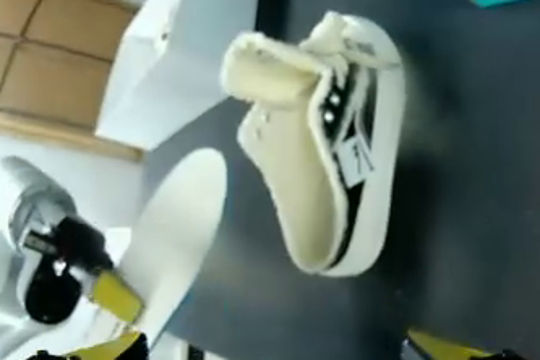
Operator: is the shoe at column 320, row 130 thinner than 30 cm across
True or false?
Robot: true
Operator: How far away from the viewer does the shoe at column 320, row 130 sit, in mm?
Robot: 225
